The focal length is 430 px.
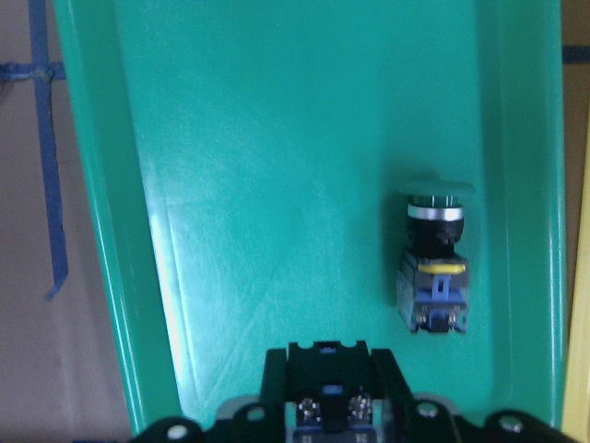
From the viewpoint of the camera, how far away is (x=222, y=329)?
10.47 inches

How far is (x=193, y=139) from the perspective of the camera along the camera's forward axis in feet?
0.818

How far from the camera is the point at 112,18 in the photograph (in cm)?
23.8

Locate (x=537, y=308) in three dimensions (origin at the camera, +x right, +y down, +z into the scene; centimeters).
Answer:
(13.4, 4.8, 23.7)

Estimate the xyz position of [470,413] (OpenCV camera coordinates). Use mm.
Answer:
(108, 120, 267)

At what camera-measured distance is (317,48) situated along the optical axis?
9.41 inches

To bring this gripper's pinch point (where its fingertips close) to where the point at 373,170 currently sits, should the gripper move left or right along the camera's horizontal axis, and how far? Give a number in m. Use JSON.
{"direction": "right", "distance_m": 0.033}

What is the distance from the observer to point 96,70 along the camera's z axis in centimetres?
23.0

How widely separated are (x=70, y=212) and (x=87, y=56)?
3.67 inches

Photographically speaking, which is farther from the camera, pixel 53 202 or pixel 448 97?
pixel 53 202

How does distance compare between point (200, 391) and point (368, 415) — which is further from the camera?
point (200, 391)

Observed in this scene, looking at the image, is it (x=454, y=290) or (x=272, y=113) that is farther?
(x=272, y=113)

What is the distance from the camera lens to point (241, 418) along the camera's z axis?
111 mm

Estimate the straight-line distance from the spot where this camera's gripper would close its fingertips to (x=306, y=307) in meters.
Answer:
0.102

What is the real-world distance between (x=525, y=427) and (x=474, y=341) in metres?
0.169

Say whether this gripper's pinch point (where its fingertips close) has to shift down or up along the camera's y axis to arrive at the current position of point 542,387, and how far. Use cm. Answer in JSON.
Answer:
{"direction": "down", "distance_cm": 3.7}

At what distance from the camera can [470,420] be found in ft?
0.866

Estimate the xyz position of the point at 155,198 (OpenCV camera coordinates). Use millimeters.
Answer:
(-84, -13, 255)

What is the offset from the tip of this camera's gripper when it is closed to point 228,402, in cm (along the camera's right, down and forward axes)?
(-3.8, 1.2, 0.4)

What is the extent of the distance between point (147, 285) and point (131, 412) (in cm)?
7.4

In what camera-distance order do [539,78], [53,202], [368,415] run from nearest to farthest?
[368,415]
[539,78]
[53,202]

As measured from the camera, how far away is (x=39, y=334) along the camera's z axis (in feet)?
0.903

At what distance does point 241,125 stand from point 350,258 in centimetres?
10.1

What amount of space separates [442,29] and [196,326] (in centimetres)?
22.4

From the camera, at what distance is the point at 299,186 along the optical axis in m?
0.251

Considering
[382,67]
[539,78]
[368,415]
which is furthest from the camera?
[382,67]

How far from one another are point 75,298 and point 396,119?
0.738 feet
